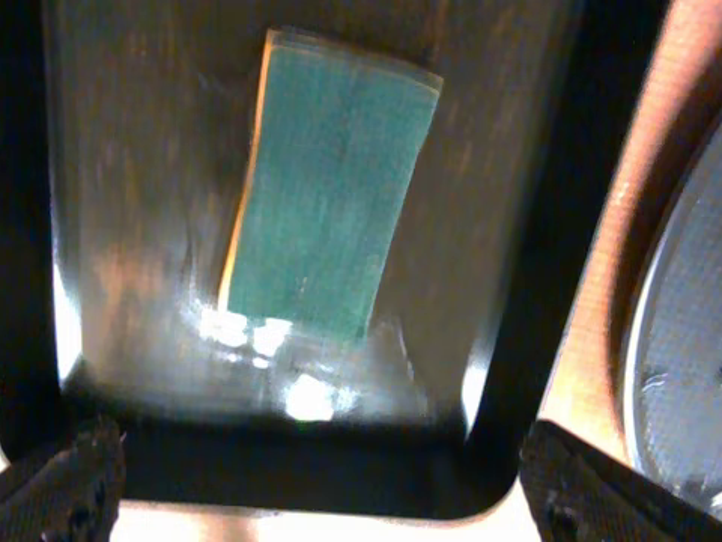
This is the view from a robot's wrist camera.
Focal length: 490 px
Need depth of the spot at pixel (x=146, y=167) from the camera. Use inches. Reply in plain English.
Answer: Seen from the camera, the spot at pixel (x=146, y=167) lies at a depth of 6.6 in.
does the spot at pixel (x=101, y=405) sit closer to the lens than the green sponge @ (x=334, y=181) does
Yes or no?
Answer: No
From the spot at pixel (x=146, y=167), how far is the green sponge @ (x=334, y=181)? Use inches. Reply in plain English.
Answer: From the spot at pixel (x=146, y=167) to the green sponge @ (x=334, y=181) it is 2.8 in.
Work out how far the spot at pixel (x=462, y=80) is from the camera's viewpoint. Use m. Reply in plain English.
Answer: The distance from the camera to the spot at pixel (x=462, y=80) is 0.173 m.
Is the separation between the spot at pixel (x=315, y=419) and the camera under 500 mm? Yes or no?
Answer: Yes
